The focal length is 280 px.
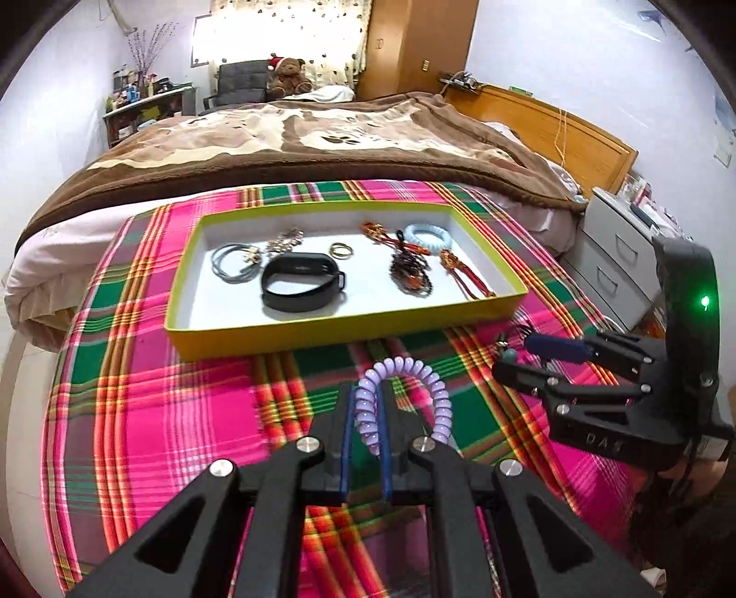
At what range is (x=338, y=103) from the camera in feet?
4.87

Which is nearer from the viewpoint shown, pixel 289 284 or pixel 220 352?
pixel 220 352

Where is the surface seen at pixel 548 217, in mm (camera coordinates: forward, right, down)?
(665, 539, -289)

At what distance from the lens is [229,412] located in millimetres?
150

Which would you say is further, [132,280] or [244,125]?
[244,125]

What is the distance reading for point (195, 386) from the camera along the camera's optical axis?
15.7cm

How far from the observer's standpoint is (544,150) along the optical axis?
1.04m

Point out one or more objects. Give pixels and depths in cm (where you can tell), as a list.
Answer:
- yellow-green tray [345,329]: 18.1 cm
- light blue coil bracelet [427,238]
- brown blanket [299,142]
- purple coil bracelet [404,401]
- black band [301,279]

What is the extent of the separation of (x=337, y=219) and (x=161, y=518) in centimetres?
28.4

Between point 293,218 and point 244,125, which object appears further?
point 244,125

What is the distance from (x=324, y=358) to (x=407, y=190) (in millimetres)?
309

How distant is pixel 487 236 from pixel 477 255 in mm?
78

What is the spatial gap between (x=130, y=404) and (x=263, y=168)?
45.6cm

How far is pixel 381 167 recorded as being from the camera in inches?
20.01

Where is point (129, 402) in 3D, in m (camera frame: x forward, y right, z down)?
(0.135, -0.158, 0.058)

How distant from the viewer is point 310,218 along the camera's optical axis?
27.2cm

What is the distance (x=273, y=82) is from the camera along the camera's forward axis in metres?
1.62

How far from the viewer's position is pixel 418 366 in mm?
135
